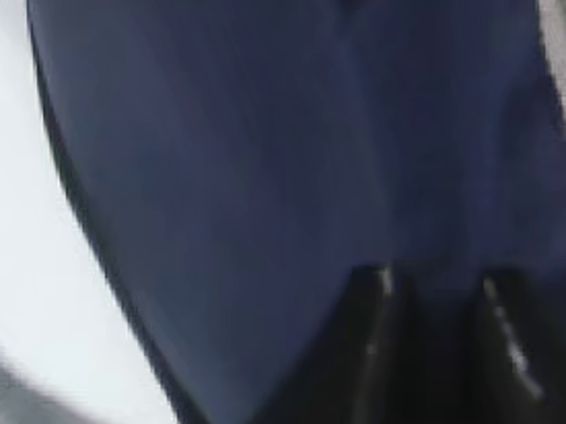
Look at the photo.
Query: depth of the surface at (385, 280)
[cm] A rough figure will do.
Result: 11 centimetres
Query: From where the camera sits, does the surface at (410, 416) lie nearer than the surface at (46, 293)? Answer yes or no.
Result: yes
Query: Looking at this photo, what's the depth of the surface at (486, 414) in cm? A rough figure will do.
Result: 10 centimetres
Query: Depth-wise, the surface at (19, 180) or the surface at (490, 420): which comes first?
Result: the surface at (490, 420)
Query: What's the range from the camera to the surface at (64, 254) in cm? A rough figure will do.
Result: 32 centimetres
